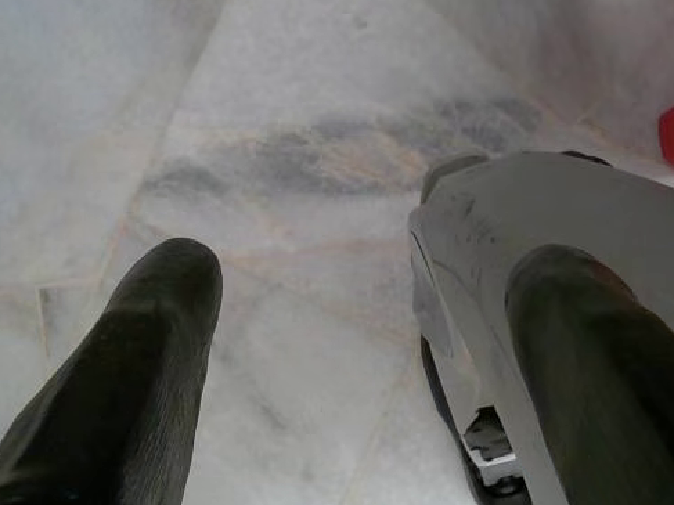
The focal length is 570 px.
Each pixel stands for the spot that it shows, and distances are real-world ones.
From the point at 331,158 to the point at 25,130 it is 31.0 cm.
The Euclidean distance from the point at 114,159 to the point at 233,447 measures 30.8 cm.
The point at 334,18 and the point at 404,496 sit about 45.8 cm from each other.
